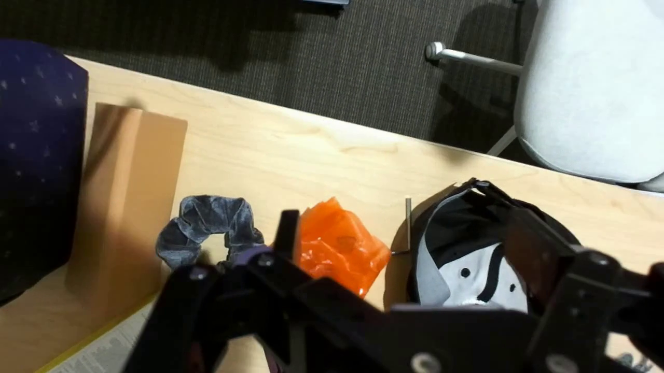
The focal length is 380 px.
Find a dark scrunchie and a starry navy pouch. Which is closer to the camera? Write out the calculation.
Dark scrunchie: at (207, 231), depth ≈ 33.7 cm
Starry navy pouch: at (36, 155), depth ≈ 26.5 cm
Compare the depths: 26.5 < 33.7
Closer: starry navy pouch
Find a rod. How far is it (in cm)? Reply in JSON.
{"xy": [408, 223], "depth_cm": 39.2}
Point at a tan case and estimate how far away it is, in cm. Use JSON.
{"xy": [129, 196], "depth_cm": 28.8}
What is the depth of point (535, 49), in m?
0.756
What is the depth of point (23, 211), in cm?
25.7
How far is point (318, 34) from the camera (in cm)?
110.6
